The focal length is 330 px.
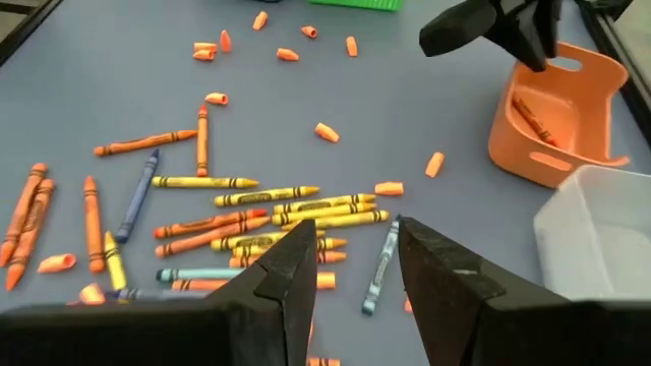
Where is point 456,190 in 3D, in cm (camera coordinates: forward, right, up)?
(31.2, 12.4, -0.7)

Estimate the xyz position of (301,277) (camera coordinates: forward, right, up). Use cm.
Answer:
(7.7, -0.5, -2.2)

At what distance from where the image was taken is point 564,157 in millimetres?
274

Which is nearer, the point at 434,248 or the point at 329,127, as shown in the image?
the point at 434,248

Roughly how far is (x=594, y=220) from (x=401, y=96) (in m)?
0.22

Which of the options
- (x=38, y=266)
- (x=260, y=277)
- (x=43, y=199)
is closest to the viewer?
(x=260, y=277)

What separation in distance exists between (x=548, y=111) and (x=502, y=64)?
0.09 meters

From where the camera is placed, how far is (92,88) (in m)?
0.35

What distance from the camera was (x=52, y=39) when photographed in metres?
0.39

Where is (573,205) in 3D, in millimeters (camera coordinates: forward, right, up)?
(245, 186, -17)

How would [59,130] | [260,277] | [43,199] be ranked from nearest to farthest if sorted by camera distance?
[260,277]
[43,199]
[59,130]

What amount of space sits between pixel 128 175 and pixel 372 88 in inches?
10.42

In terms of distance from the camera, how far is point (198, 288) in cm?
24.6

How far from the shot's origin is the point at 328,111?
0.35 m

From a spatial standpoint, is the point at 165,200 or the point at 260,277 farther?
the point at 165,200

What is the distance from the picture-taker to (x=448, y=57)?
417mm

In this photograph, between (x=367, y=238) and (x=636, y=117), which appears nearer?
(x=367, y=238)

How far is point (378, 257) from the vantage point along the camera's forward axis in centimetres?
27.3

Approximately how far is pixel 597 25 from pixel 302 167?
1.562 feet

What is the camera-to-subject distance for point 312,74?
38.3 cm

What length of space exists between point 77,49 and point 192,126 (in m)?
0.19

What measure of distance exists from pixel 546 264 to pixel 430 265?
0.830 ft

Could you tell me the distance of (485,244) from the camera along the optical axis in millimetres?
286
